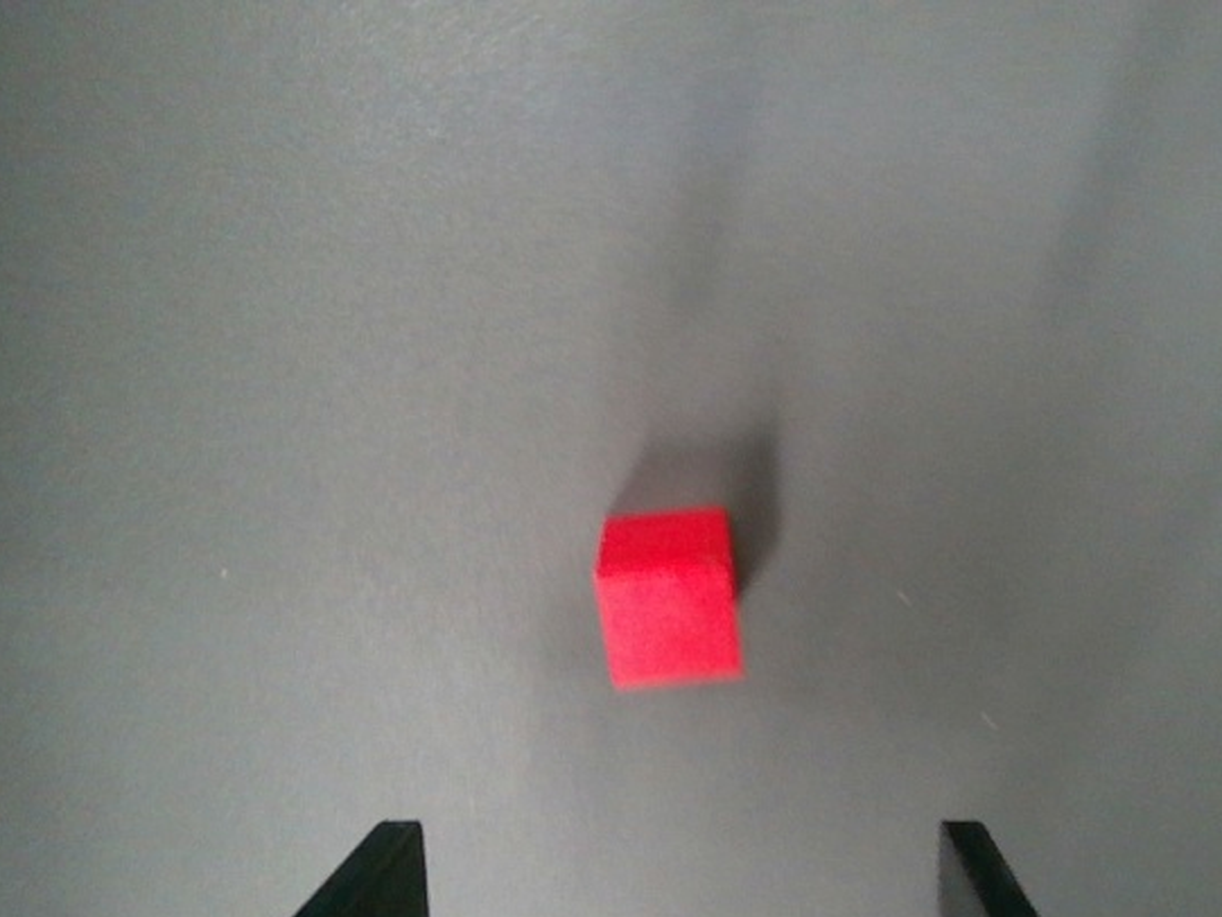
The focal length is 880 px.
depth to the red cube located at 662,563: 0.217 metres
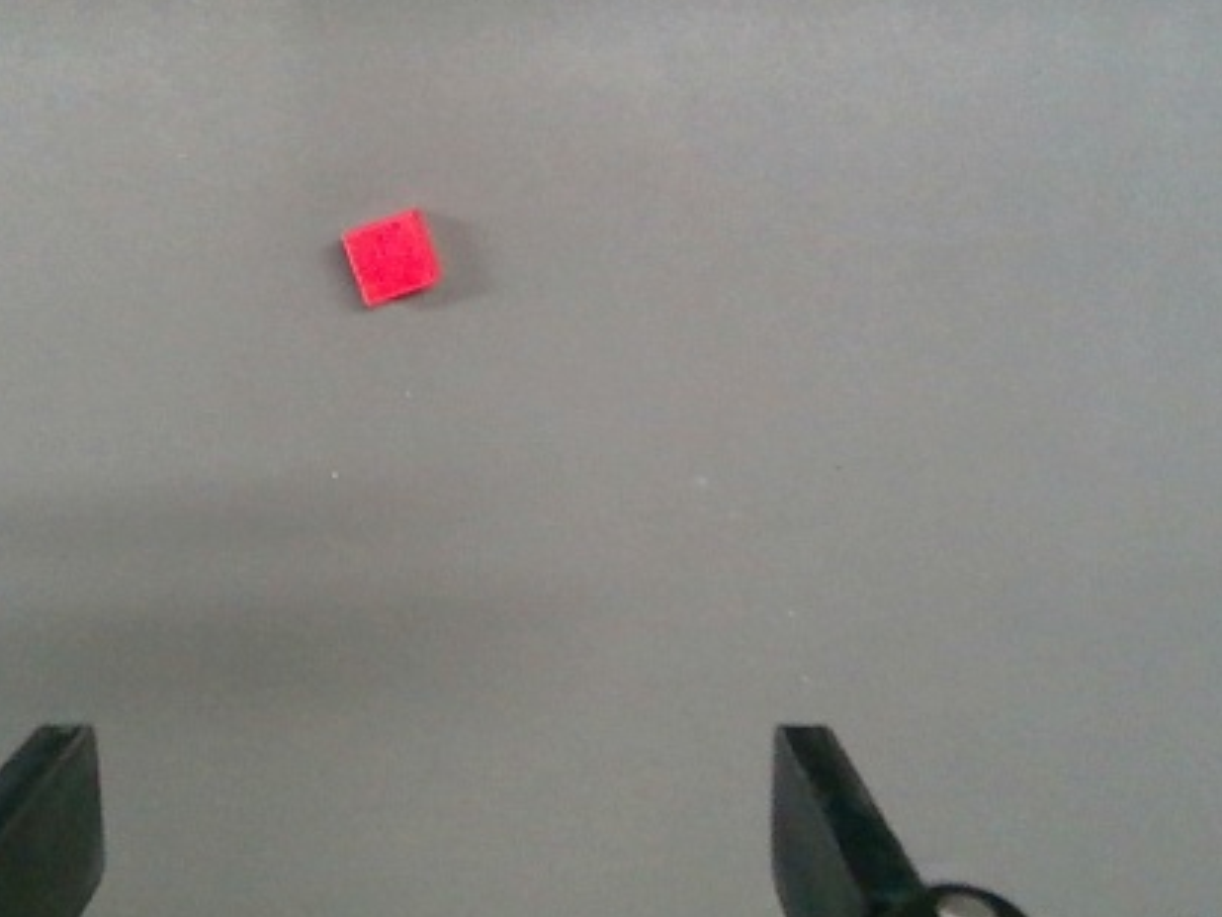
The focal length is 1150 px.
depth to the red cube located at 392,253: 0.578 metres
